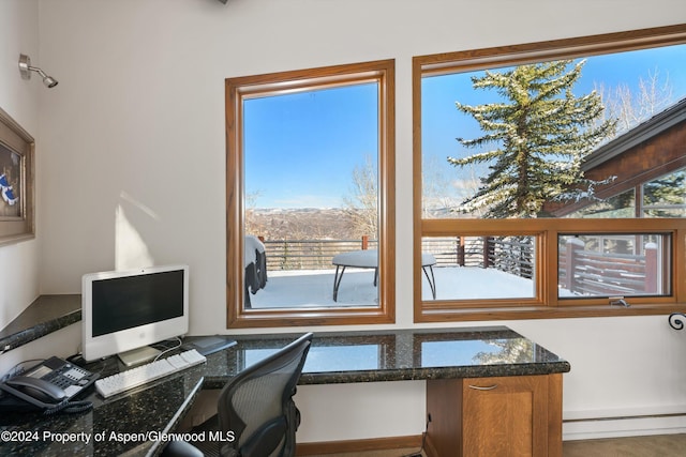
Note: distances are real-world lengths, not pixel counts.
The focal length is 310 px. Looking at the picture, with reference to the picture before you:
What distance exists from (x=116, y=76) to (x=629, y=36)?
124 inches

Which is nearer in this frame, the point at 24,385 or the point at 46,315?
the point at 24,385

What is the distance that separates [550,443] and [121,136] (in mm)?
2783

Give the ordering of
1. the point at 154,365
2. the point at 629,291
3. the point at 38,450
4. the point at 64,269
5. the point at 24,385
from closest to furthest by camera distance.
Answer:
1. the point at 38,450
2. the point at 24,385
3. the point at 154,365
4. the point at 64,269
5. the point at 629,291

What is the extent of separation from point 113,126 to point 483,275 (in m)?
2.49

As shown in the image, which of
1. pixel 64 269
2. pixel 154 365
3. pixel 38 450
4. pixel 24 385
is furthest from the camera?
pixel 64 269

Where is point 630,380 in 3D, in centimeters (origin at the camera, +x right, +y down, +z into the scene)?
(188, 99, 205)

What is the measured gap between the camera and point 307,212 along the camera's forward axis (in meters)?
2.04

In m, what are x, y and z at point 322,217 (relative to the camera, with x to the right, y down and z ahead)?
(-0.14, -0.07, 2.05)

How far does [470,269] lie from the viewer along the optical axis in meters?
2.10

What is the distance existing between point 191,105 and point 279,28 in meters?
0.70

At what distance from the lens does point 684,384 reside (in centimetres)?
206

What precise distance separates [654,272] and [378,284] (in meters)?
1.92

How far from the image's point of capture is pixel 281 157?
202cm

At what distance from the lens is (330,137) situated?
202 cm

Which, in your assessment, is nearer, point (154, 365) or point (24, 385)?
point (24, 385)

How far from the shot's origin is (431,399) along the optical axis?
1.87 m

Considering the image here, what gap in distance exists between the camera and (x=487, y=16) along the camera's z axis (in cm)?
193

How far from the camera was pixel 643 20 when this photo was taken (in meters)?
1.97

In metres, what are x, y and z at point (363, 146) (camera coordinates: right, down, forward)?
(0.13, -0.53, 2.02)

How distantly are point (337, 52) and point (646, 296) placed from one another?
8.59 ft

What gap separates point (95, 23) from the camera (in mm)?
1846
